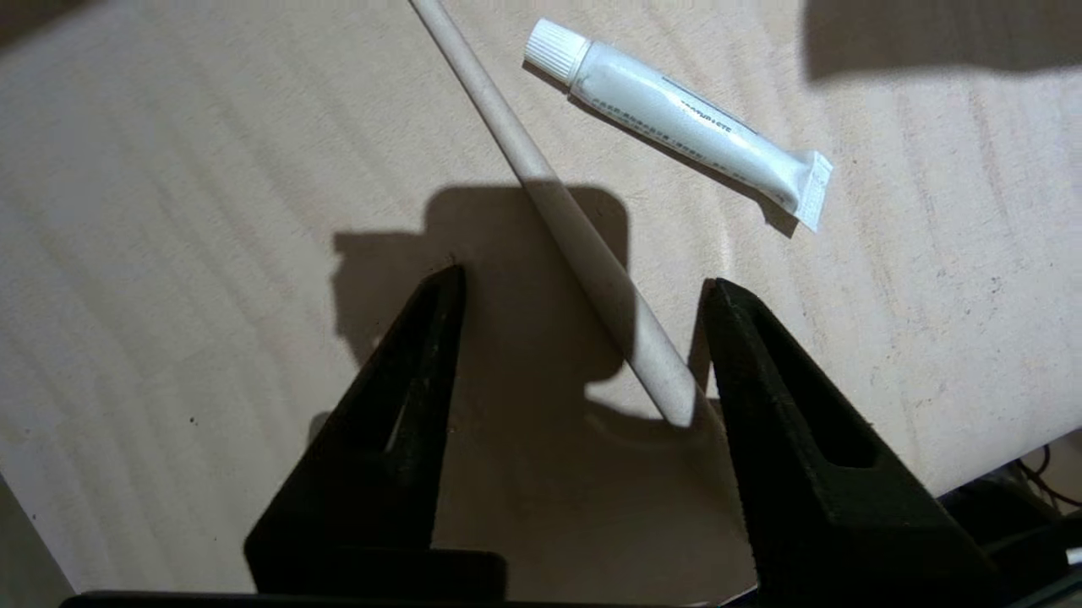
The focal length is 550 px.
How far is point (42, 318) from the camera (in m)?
0.117
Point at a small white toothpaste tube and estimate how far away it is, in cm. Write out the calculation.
Pixel: (621, 87)
Opposite edges: (666, 145), (695, 93)
Span in the image = √((695 − 666)² + (145 − 93)²) = 60 px
Physical span ≈ 1.1 cm
Depth = focal length × physical span / span in the image = 550 × 1.1 / 60 = 10.1 cm
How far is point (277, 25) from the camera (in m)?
0.108
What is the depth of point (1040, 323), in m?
0.127
